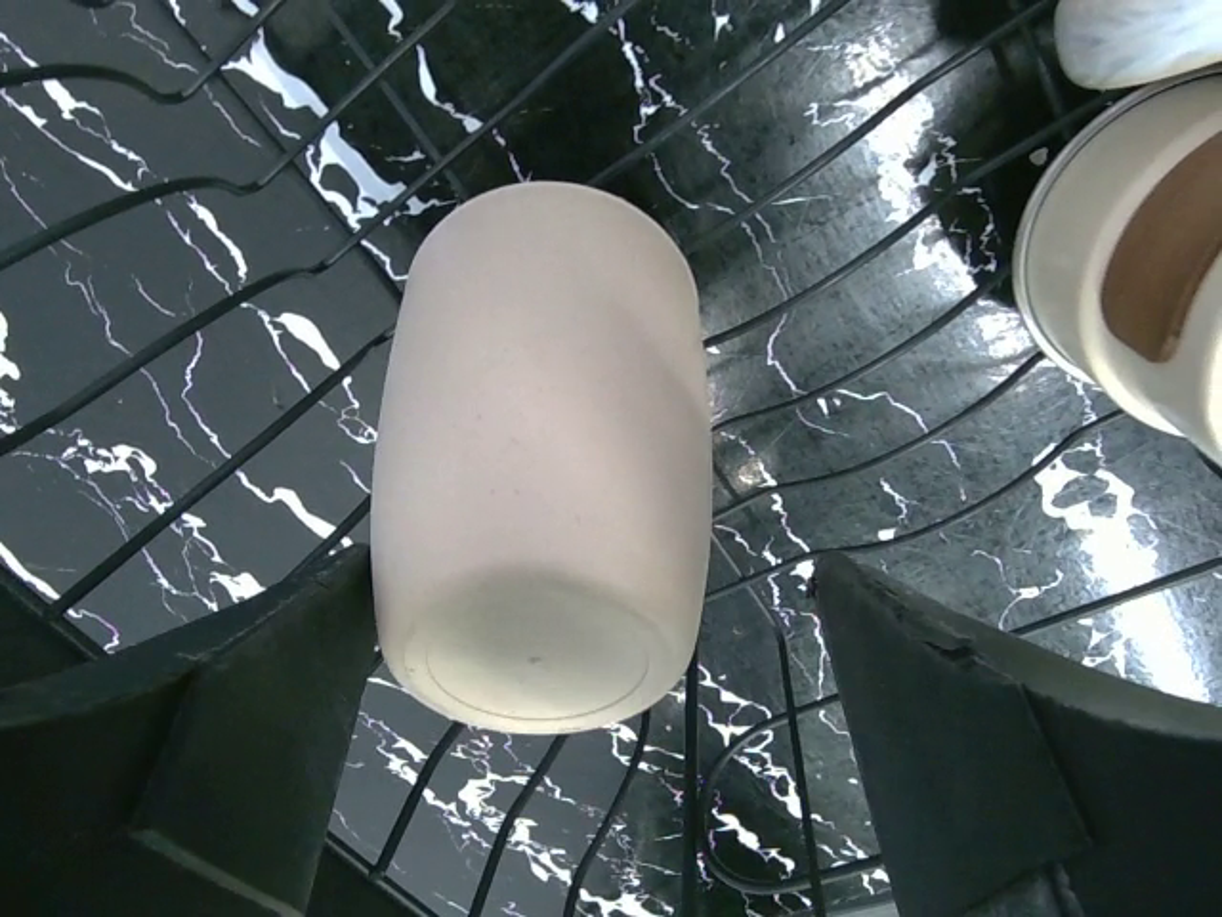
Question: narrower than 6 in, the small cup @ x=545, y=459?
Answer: Yes

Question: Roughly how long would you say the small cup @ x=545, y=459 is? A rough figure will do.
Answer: Approx. 5 in

